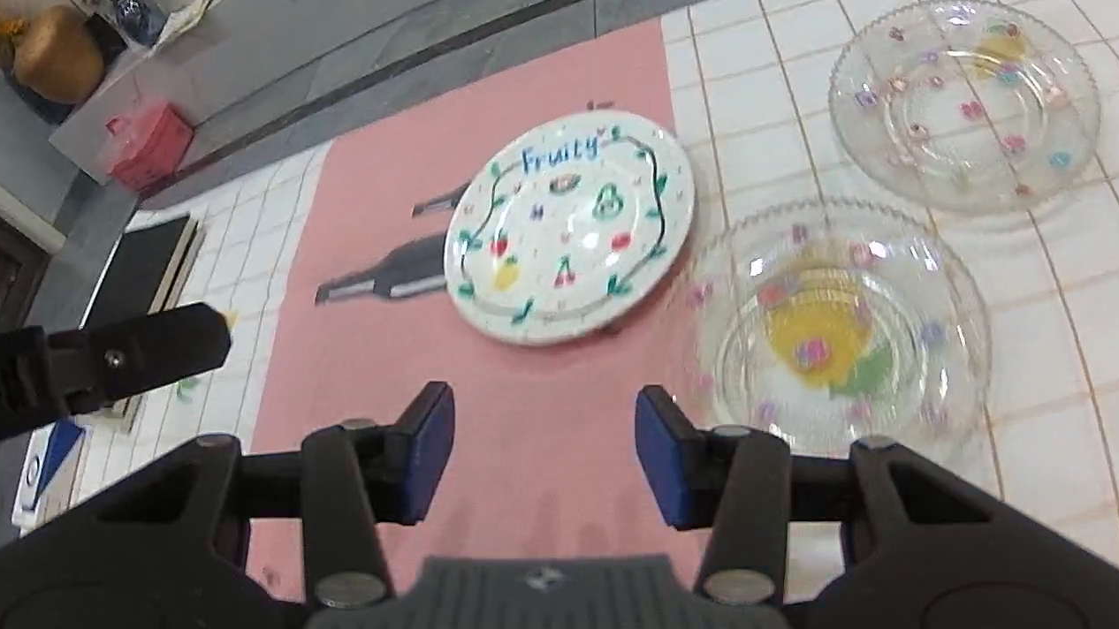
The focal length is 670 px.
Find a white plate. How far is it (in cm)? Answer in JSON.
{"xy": [574, 223], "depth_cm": 35.8}
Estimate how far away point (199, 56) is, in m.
1.637
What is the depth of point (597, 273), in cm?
33.3
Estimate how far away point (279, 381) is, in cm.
40.8
